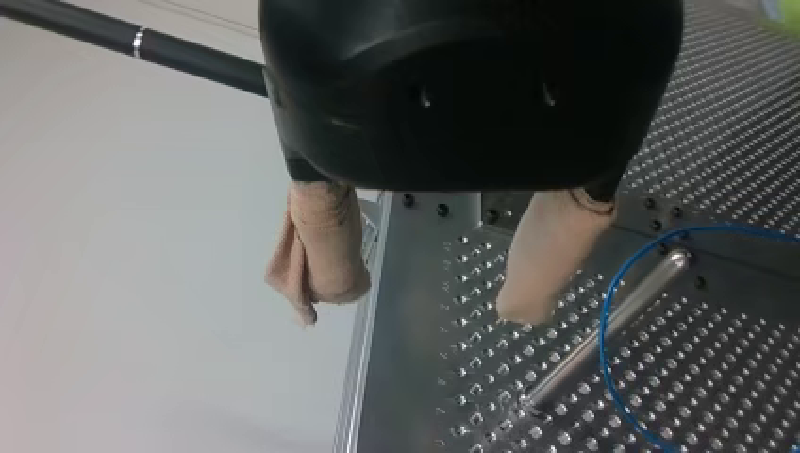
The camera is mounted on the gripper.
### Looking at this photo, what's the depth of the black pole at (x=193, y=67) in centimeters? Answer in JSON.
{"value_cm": 55}

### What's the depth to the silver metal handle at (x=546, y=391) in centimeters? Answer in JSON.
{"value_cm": 35}

